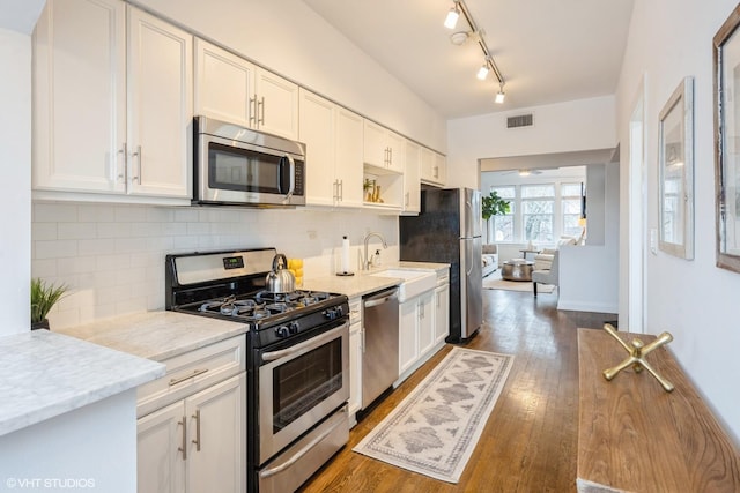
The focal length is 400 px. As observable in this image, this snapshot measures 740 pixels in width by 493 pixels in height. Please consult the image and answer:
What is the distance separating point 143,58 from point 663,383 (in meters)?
2.25

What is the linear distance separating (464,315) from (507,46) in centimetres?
275

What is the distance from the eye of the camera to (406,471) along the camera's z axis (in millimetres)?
2236

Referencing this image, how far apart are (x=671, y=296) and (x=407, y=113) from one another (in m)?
3.15

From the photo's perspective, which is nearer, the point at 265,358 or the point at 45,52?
the point at 45,52

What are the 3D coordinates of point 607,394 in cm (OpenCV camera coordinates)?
(72, 45, 122)

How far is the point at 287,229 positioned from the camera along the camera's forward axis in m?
2.96

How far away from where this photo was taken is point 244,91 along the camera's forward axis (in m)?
2.16

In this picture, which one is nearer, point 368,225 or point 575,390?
point 575,390

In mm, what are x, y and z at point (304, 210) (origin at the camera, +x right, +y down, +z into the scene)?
(-490, -269, 3016)

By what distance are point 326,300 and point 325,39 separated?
188 centimetres

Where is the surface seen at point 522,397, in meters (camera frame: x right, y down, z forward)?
(1.20, 1.20, 3.18)

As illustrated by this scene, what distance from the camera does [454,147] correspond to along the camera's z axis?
5402 mm

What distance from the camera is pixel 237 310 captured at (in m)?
2.03

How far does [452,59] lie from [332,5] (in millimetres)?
1318

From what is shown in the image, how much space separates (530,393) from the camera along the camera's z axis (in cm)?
327

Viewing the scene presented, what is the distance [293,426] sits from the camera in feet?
6.60

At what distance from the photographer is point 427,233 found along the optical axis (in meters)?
4.64

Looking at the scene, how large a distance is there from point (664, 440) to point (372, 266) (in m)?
3.25

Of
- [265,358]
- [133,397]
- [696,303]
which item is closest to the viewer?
[133,397]

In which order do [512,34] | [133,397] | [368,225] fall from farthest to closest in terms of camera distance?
[368,225] > [512,34] > [133,397]

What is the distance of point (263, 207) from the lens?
236cm

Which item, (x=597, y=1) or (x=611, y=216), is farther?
(x=611, y=216)
